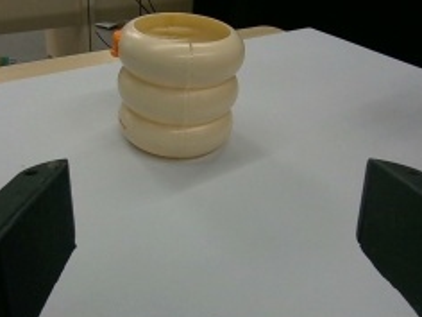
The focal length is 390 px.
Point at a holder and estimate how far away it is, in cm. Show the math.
Location: (181, 88)
Edge pixels: (118, 86), (236, 86)
Apparent span = 236 - 118 = 118 px
Physical span ≈ 9.6 cm
Depth = focal length · physical span / apparent span = 390 · 9.6 / 118 = 31.7 cm
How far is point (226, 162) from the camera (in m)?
0.335
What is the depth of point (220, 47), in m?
0.288
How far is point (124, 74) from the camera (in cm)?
31.6
